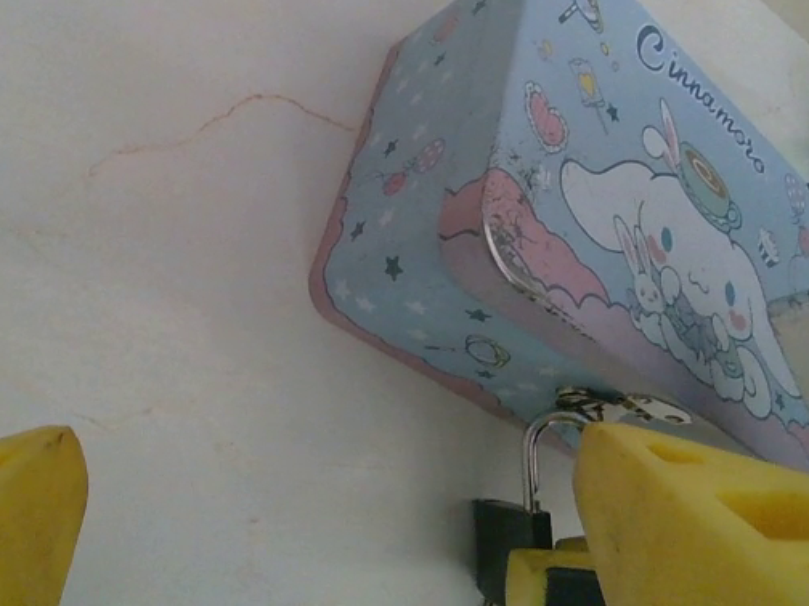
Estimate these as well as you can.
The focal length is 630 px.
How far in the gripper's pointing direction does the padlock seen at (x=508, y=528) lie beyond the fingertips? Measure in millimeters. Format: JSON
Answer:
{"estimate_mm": 63}
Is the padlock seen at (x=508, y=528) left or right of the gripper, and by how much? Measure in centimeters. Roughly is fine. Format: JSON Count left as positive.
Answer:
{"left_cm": -6}
